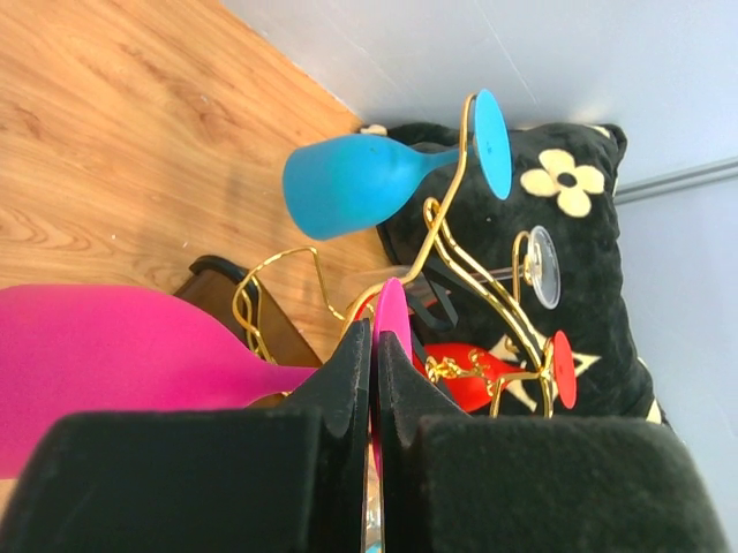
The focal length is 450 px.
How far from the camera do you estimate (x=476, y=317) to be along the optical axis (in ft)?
1.976

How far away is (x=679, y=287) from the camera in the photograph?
81.5 cm

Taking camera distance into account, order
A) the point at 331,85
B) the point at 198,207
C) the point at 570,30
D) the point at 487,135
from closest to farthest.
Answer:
the point at 487,135 < the point at 198,207 < the point at 570,30 < the point at 331,85

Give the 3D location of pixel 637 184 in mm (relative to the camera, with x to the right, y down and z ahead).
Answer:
(514, -188, 878)

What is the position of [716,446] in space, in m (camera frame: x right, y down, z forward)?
(0.563, 0.274, 0.735)

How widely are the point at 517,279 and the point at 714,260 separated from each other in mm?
652

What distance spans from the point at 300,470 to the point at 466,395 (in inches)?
18.56

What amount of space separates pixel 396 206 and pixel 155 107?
252 millimetres

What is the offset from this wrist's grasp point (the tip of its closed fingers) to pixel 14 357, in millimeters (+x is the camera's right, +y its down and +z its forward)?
(-127, 9, 7)

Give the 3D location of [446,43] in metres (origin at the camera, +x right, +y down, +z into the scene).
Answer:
(0.089, -0.299, 0.562)

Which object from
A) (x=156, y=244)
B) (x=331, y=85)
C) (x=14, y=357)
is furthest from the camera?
(x=331, y=85)

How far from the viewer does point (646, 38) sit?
55.4 cm

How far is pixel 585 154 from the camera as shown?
62.0 cm

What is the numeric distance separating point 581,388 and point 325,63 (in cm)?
54.8

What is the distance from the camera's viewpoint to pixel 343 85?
2.083 ft

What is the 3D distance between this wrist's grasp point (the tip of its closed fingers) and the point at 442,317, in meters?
0.186

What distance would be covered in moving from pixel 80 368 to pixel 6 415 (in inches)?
1.01

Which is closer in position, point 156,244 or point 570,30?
point 156,244

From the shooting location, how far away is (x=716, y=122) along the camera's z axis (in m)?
0.710

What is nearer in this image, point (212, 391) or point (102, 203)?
point (212, 391)

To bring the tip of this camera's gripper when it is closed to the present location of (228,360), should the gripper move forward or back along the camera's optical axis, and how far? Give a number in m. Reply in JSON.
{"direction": "forward", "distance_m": 0.022}

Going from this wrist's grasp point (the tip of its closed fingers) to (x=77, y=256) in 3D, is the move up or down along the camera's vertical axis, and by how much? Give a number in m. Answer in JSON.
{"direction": "up", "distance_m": 0.037}

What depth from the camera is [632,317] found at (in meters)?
0.848

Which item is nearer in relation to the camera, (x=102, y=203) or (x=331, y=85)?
(x=102, y=203)

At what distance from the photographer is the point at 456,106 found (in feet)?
2.223

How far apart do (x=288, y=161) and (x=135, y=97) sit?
0.165 m

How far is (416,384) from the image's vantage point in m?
0.094
